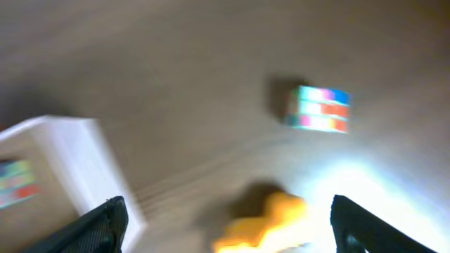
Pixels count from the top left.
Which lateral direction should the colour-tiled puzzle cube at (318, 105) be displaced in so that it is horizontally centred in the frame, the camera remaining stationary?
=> left
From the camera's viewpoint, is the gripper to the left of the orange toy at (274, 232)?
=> yes
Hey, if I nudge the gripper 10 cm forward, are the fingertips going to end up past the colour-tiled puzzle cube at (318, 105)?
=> no
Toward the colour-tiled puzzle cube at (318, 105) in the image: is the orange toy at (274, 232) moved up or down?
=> up
